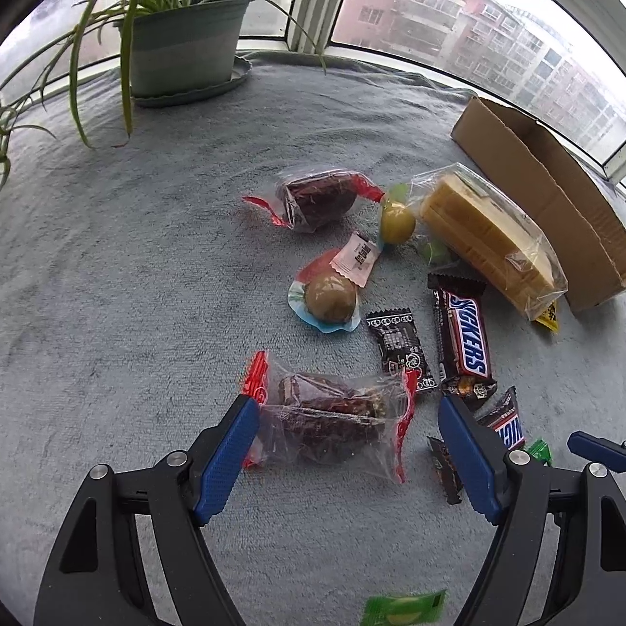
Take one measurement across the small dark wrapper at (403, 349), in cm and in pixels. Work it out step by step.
True size ≈ 2.2 cm
Opposite edges: (381, 358), (420, 344)
Size in the image = √((420 − 381)² + (358 − 344)²) = 41 px
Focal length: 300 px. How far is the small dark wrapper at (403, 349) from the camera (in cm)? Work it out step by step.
Depth = focal length × true size ÷ size in the image = 300 × 2.2 ÷ 41 = 16.1 cm
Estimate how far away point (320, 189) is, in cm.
15.5
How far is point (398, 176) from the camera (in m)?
0.223
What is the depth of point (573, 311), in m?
0.221
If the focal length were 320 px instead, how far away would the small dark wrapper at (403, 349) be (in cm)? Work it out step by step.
Depth = focal length × true size ÷ size in the image = 320 × 2.2 ÷ 41 = 17.2 cm
